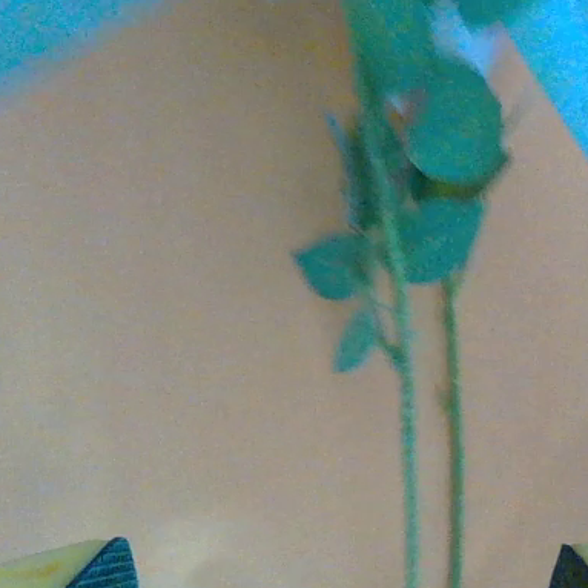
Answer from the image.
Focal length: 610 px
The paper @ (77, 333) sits 16.2 cm from the gripper's fingertips.
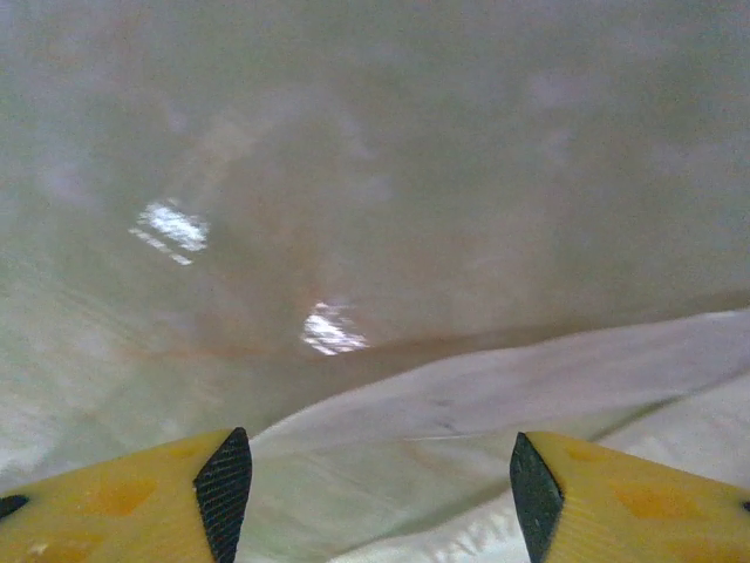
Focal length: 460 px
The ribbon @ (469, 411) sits 2.5 cm from the gripper's fingertips.
